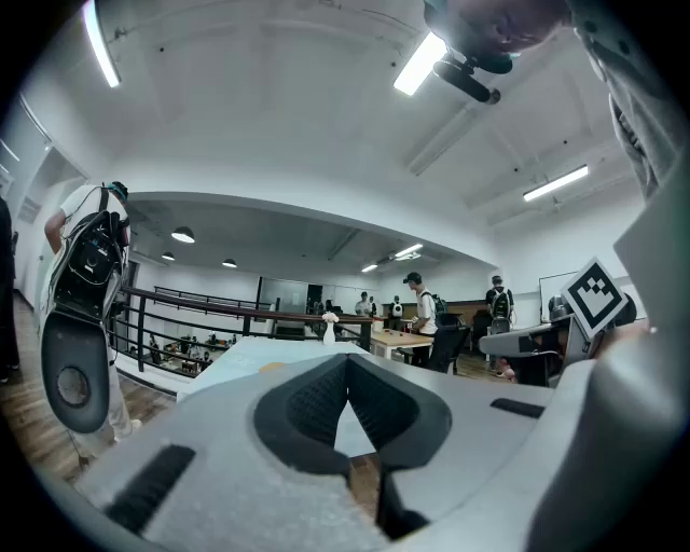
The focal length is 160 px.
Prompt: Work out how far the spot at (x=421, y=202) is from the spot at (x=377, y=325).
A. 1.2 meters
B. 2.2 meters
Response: B

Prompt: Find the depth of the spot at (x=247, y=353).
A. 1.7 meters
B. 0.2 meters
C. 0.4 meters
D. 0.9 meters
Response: D

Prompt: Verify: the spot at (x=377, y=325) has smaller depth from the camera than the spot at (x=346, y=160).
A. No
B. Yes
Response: A

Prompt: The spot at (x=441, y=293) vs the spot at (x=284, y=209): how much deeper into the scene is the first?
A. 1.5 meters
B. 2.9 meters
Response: B

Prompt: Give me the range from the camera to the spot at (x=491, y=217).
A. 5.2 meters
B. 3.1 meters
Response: B

